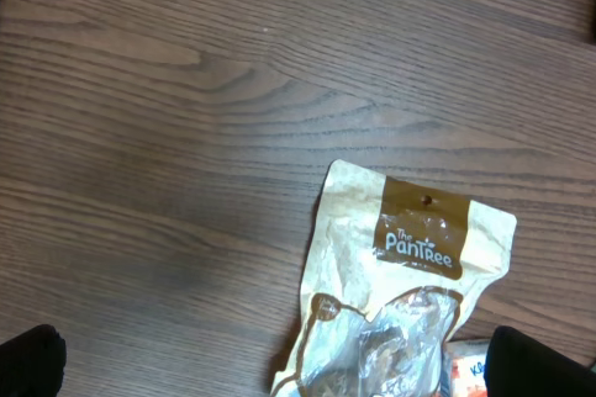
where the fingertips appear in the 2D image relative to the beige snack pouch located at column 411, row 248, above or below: below
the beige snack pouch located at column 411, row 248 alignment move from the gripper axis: right: 10.3 centimetres, down: 8.2 centimetres
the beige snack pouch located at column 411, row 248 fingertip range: 22.0 centimetres
